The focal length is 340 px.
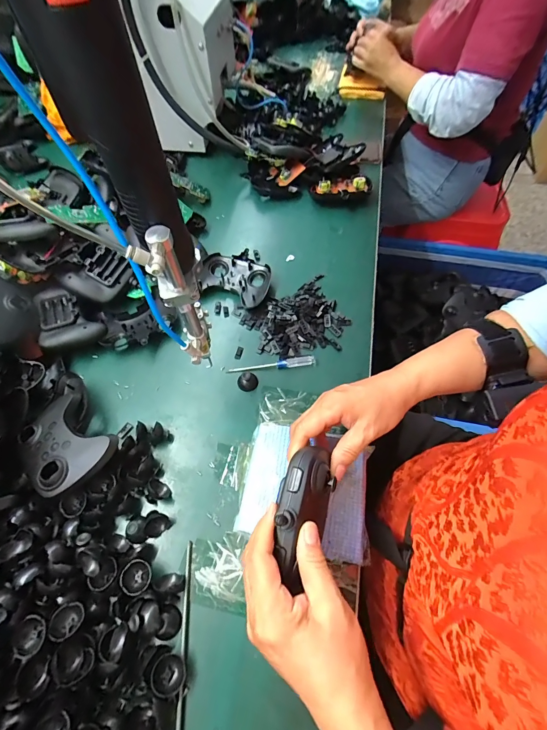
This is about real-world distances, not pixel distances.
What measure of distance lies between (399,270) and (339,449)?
3.225 feet

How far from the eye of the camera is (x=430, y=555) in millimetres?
294

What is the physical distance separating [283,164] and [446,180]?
58.4 centimetres

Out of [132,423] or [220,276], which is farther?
[220,276]

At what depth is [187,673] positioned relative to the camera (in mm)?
297

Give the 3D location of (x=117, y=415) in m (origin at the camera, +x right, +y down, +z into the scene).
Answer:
(-0.200, 0.065, 0.432)

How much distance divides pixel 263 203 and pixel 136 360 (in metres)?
0.396

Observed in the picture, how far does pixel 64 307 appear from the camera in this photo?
481 millimetres

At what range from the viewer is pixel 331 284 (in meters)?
0.545

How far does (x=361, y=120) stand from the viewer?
2.861ft

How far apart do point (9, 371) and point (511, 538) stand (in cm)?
52.8

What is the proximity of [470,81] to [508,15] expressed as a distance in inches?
4.00

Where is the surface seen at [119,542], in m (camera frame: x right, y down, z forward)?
(-0.159, 0.183, 0.348)

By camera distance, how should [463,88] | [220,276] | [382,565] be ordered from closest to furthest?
1. [382,565]
2. [220,276]
3. [463,88]

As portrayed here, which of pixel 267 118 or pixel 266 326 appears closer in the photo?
pixel 266 326

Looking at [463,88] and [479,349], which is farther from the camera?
[463,88]

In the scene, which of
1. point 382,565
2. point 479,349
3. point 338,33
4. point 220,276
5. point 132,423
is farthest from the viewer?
point 338,33

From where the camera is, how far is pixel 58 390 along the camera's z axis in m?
0.425

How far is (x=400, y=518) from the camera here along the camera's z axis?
0.393 metres

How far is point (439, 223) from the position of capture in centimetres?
108.2

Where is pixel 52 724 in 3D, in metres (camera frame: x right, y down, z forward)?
(-0.165, 0.268, 0.252)

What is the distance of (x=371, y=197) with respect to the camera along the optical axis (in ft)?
2.072

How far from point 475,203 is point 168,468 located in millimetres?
1162
